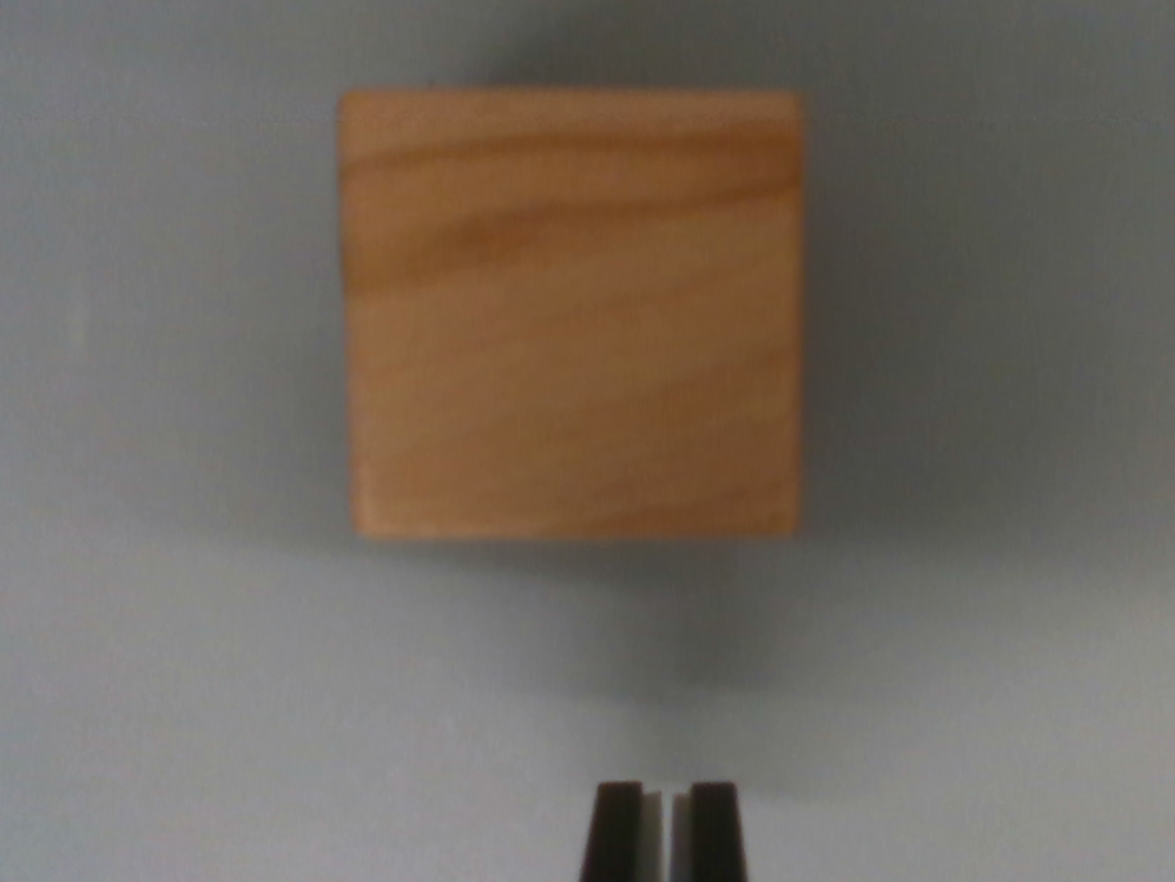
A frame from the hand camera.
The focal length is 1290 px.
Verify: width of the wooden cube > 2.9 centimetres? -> Yes
